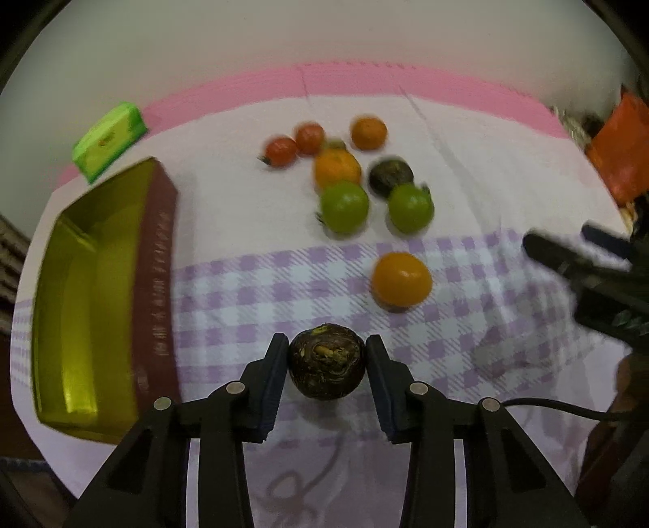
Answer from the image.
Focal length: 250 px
Seen from the camera, the checked cloth at pixel (252, 293) lies at a depth of 167 mm.
In the real scene, the checked cloth at pixel (252, 293) and the dark round fruit at pixel (327, 360) are separated by 86 mm, point to point.
Ranking the dark round fruit at pixel (327, 360) and the point at (389, 415) by depth, the farther comes out as the dark round fruit at pixel (327, 360).
When the point at (488, 100) and the point at (228, 352) are compared by distance to the camera, the closer is the point at (228, 352).
The depth at the point at (447, 412) is 61 mm.
The point at (409, 448) has a depth from the camera of 126 mm.
The estimated depth of the point at (156, 364) from the camera is 122 mm.
